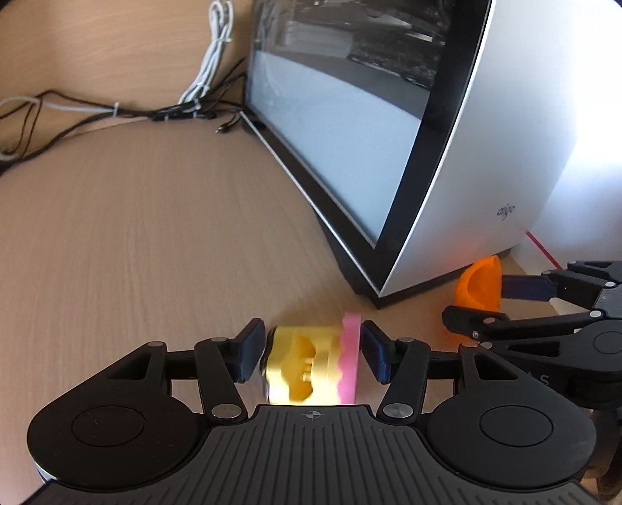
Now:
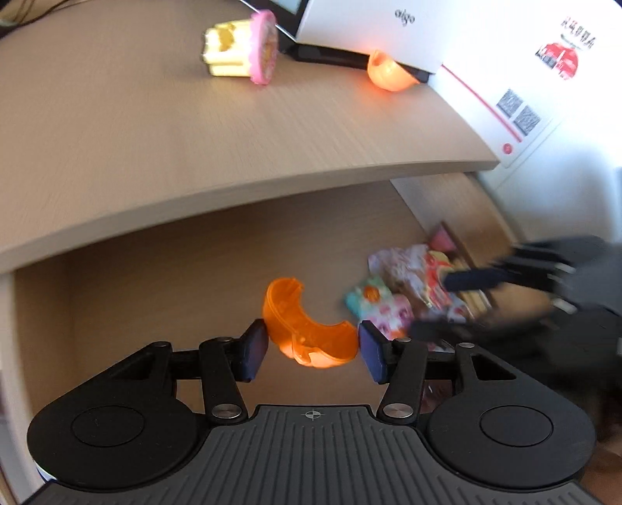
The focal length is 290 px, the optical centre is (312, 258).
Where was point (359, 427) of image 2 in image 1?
on the gripper
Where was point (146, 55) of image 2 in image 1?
[165, 250]
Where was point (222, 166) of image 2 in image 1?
hidden
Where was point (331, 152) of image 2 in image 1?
hidden
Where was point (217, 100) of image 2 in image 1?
hidden
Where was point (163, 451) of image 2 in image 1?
on the gripper
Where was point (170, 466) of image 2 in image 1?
on the gripper
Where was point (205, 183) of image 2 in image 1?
hidden
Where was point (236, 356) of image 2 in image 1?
on the gripper
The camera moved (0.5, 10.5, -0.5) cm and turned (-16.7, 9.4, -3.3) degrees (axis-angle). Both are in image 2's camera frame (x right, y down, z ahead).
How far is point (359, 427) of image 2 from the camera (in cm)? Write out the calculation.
In image 1: it moves with the camera, so can't triangulate
Depth by eye ≈ 5.5 cm
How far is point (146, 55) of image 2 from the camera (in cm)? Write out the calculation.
In image 1: (165, 250)
Lens distortion: too large to triangulate
Depth by eye ≈ 16.6 cm
